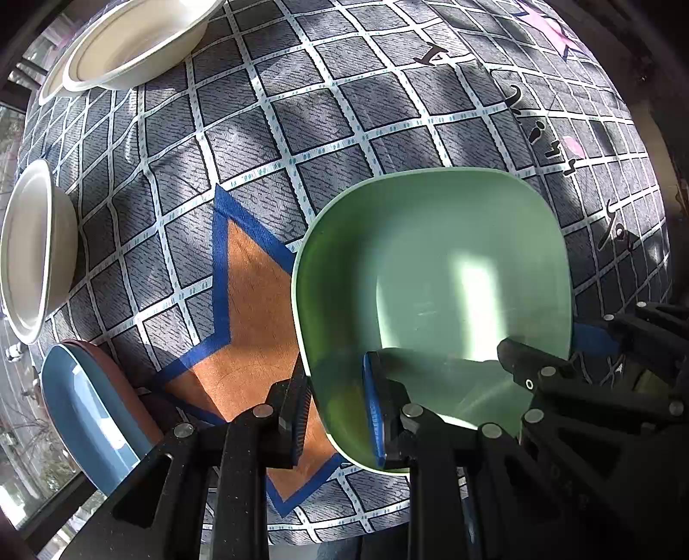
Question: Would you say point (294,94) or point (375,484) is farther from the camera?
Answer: Point (375,484).

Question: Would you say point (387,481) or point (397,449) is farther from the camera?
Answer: Point (387,481).

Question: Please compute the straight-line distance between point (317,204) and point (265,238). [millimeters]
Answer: 33 millimetres.

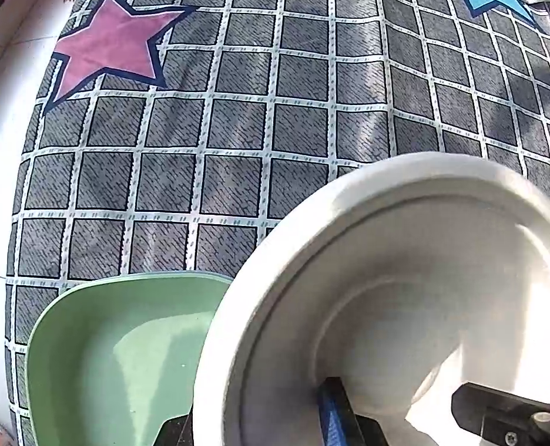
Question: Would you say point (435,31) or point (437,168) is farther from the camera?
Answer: Point (435,31).

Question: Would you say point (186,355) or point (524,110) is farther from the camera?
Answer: Point (524,110).

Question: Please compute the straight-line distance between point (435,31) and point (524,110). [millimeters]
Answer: 87 millimetres.

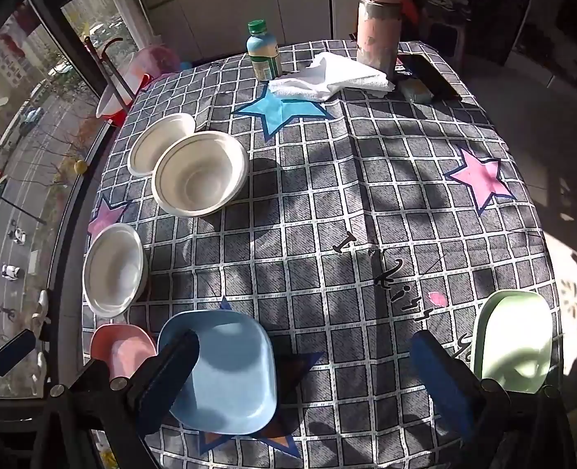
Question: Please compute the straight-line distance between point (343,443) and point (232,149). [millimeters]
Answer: 407 millimetres.

